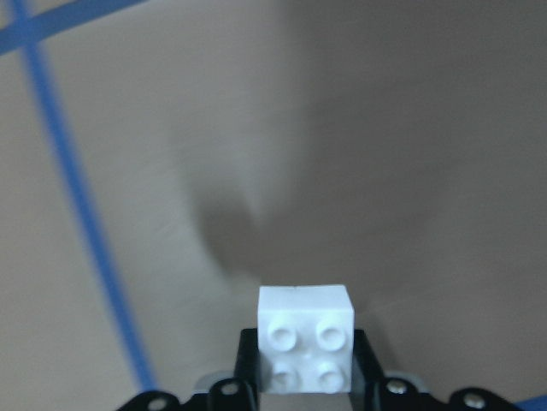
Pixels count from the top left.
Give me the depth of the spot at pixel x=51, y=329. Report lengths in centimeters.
21.1
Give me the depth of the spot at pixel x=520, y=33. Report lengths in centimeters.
17.7
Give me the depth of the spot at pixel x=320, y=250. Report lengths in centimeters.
19.7
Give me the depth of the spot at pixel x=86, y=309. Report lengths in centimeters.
20.8
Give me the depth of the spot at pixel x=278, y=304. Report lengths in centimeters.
13.9
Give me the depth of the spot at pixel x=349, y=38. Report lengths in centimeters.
18.1
